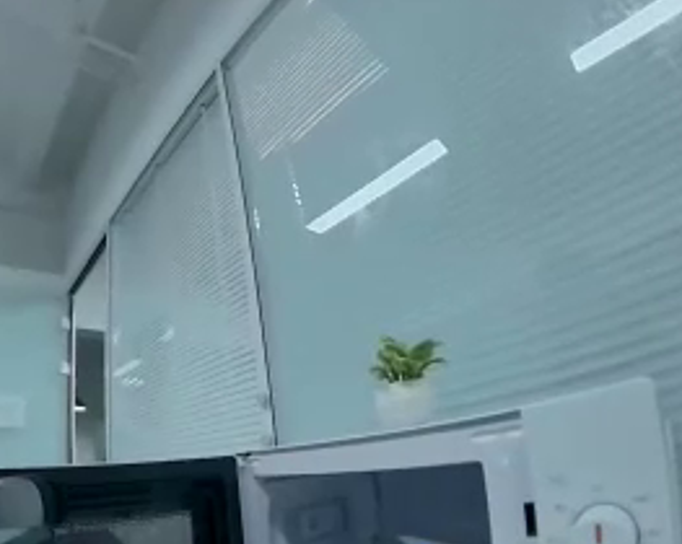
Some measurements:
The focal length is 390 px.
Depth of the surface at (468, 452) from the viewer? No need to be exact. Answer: 11 inches
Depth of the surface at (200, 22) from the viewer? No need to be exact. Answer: 60 inches
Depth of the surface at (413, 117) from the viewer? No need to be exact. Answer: 31 inches
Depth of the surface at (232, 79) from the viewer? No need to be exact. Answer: 50 inches
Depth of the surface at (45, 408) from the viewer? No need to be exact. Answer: 73 inches
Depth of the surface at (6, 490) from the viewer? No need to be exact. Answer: 4 inches
